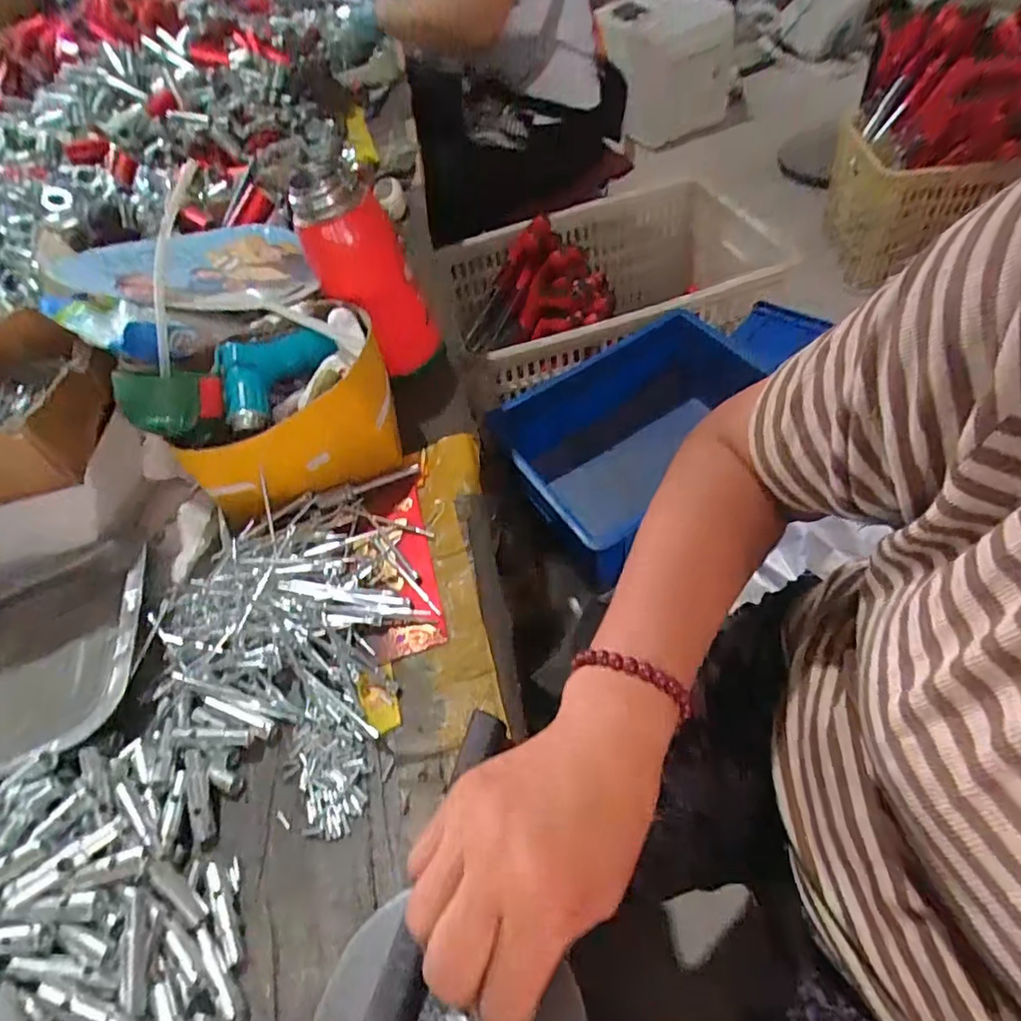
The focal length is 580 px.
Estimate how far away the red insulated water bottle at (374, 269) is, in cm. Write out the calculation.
Opposite edges: (309, 163), (414, 373)
Real size across the line of sight ≈ 20.4 cm
Size in the image = √((414 - 309)² + (373 - 163)²) = 235 px
Distance from the camera = focal length × real size / size in the image = 580 × 20.4 / 235 = 50.3 cm
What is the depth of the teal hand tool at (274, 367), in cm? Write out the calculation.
Opposite edges: (213, 369), (336, 345)
Real size across the line of sight ≈ 9.7 cm
Size in the image = √((336 - 213)² + (369 - 345)²) = 125 px
Distance from the camera = focal length × real size / size in the image = 580 × 9.7 / 125 = 45.0 cm
